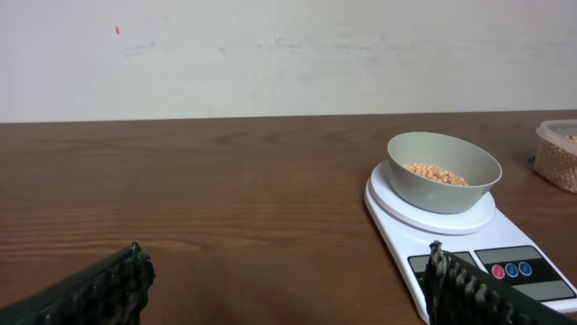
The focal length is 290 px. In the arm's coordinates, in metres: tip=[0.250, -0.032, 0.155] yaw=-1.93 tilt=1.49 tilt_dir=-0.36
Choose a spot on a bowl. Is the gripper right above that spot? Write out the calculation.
Bowl: at (435, 149)
Where the gripper would land: below the image
Offset right in the image ≈ 0.191 m
Offset up in the image ≈ 0.266 m
Image right, in the arm's axes = (cos(yaw), sin(yaw)) = (cos(-1.93), sin(-1.93)) = (-0.352, -0.936)
Image up, in the arm's axes = (-sin(yaw), cos(yaw)) = (0.936, -0.352)
Move = offset right · image right + offset up · image up = 0.191 · (-0.352, -0.936) + 0.266 · (0.936, -0.352) = (0.182, -0.272) m
New position = tip + move = (0.250, -0.032) + (0.182, -0.272) = (0.432, -0.304) m
Length of the move = √(0.182² + (-0.272)²) = 0.327 m
Lined up (within 0.02 m)? 0.327 ≥ 0.02, so no
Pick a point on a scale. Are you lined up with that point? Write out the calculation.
Scale: at (478, 234)
Where the gripper would land: below the image
Offset right in the image ≈ 0.205 m
Offset up in the image ≈ 0.162 m
Image right, in the arm's axes = (cos(yaw), sin(yaw)) = (cos(-1.93), sin(-1.93)) = (-0.352, -0.936)
Image up, in the arm's axes = (-sin(yaw), cos(yaw)) = (0.936, -0.352)
Move = offset right · image right + offset up · image up = 0.205 · (-0.352, -0.936) + 0.162 · (0.936, -0.352) = (0.079, -0.249) m
New position = tip + move = (0.250, -0.032) + (0.079, -0.249) = (0.329, -0.281) m
Length of the move = √(0.079² + (-0.249)²) = 0.261 m
Lined up (within 0.02 m)? 0.261 ≥ 0.02, so no
